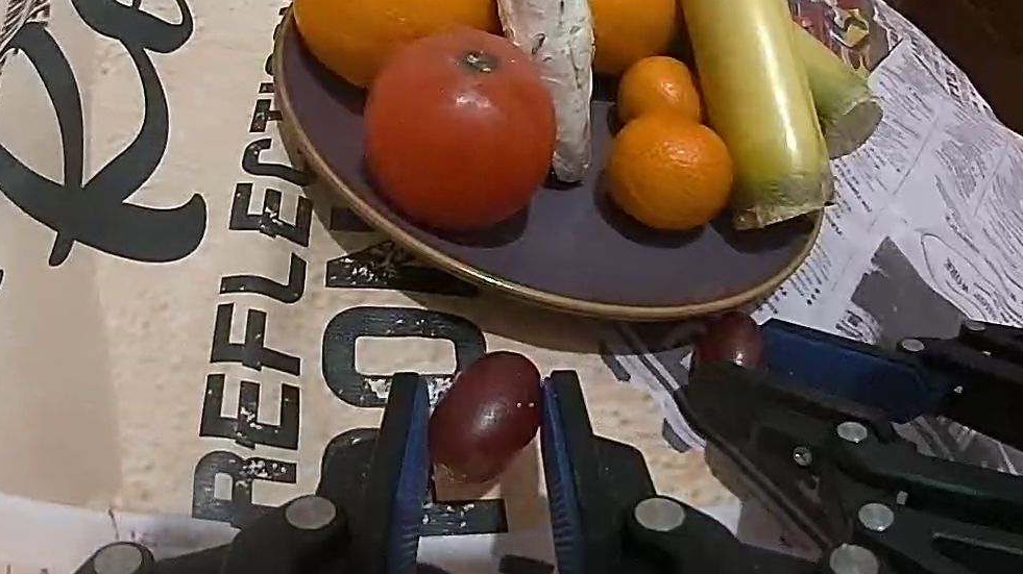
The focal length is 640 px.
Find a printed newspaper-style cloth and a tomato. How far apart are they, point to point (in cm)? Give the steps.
Printed newspaper-style cloth: pixel (70, 140), depth ≈ 16.4 cm
Tomato: pixel (462, 125), depth ≈ 14.1 cm
Offset across the image ≈ 12.1 cm
Depth offset = 16.4 - 14.1 = 2.3 cm
Total distance = √(offset across the image² + depth offset²) = √(12.1² + 2.3²) = 12.3 cm
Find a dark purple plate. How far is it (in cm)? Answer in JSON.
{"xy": [592, 267], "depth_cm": 17.3}
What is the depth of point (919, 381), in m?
0.135
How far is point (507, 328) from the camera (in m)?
0.167
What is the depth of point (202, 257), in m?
0.153
